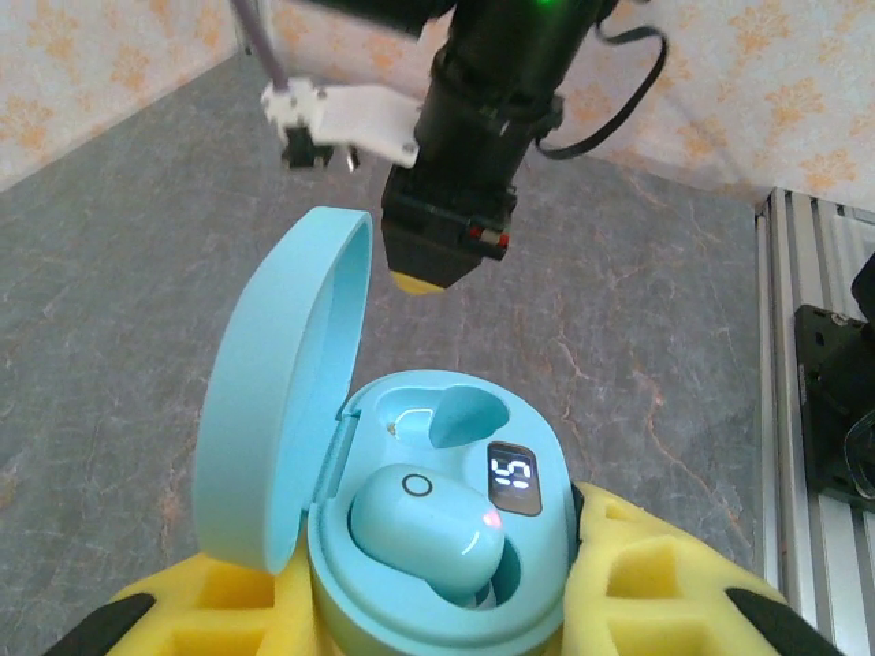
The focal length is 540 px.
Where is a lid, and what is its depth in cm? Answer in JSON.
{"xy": [280, 379], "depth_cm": 5.2}
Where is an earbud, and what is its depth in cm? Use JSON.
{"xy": [417, 520], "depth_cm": 6.7}
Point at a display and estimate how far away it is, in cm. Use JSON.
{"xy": [514, 491], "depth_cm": 8.3}
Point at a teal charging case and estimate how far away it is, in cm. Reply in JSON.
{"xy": [326, 450], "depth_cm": 8.5}
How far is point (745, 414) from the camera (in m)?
0.425
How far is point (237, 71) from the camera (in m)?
0.710
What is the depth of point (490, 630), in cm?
6.3
